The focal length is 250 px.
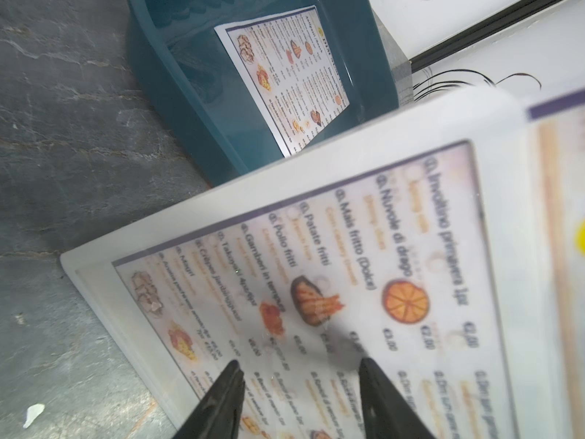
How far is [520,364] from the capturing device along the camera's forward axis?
7.2 cm

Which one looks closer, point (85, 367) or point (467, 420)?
point (467, 420)

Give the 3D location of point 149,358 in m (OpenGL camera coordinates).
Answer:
(-0.092, -0.084, -0.160)

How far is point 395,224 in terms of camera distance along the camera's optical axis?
0.071 metres

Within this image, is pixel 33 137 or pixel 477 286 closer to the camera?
pixel 477 286

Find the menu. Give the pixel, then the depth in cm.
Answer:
(388, 246), 7.4 cm

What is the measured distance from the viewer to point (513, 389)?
2.98 inches

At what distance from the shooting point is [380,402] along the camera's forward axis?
0.068 m

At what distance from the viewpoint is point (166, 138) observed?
206 mm

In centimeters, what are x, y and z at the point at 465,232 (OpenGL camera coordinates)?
(4.7, -0.3, -6.5)

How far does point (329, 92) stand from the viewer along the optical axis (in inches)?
14.74

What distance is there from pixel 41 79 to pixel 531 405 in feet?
0.918

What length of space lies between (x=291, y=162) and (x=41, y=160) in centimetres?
17.0

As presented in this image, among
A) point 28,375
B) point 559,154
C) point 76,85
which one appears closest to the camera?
point 559,154

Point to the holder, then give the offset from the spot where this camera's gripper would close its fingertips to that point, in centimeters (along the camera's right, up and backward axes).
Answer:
(204,121), offset (-5.7, 10.8, -5.9)

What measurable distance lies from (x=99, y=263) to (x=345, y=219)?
14.0 cm

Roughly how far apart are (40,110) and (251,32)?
0.208m

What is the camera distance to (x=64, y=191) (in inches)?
6.21

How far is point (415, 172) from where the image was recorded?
0.064m
